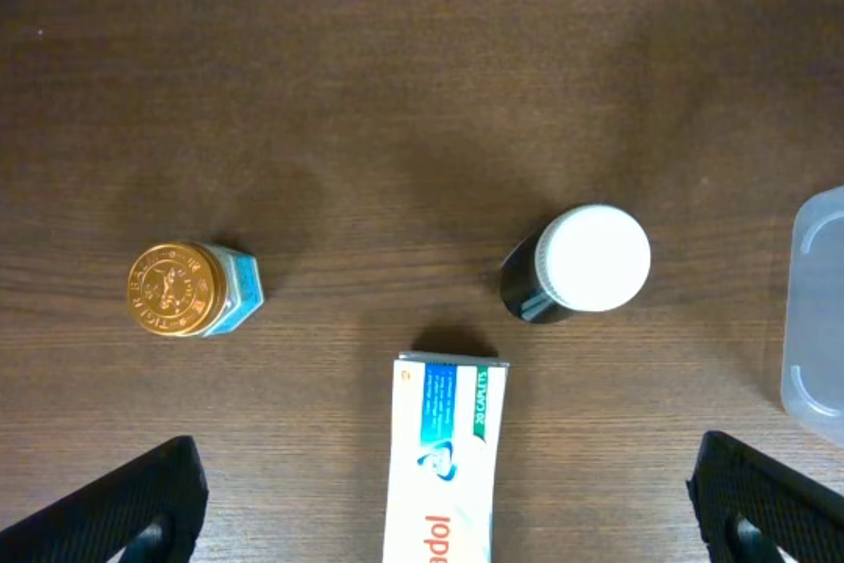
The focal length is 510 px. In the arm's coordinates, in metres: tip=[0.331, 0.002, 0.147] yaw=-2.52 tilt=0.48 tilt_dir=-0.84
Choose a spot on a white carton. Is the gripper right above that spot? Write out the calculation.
White carton: at (446, 385)
Where the gripper would land: (467, 368)
Offset right in the picture: about -0.009 m
Offset up in the picture: about -0.007 m
Picture right, in the arm's axes = (cos(yaw), sin(yaw)) = (cos(-2.52), sin(-2.52)) = (-0.813, -0.582)
Picture up, in the arm's axes = (-sin(yaw), cos(yaw)) = (0.582, -0.813)
Move = offset right * picture right + offset up * picture up = -0.009 * (-0.813, -0.582) + (-0.007) * (0.582, -0.813) = (0.003, 0.011) m
New position = tip + move = (0.331, 0.002) + (0.003, 0.011) = (0.334, 0.013) m
Distance to move = sqrt(0.003^2 + 0.011^2) = 0.011 m
Lined up (within 0.02 m)? 0.011 < 0.02, so yes
